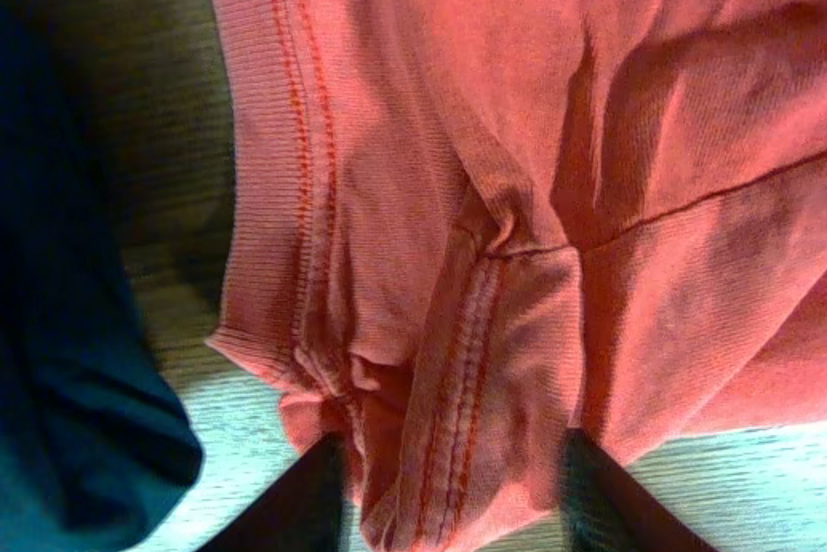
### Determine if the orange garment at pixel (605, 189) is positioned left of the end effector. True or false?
false

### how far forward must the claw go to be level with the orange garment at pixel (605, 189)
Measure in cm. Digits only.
4.8

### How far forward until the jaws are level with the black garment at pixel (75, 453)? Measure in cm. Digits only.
0.7

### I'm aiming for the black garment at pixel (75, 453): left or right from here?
left

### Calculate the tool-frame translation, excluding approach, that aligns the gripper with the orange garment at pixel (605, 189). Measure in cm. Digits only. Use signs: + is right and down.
[3.5, -3.6]

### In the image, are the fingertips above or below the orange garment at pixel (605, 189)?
below

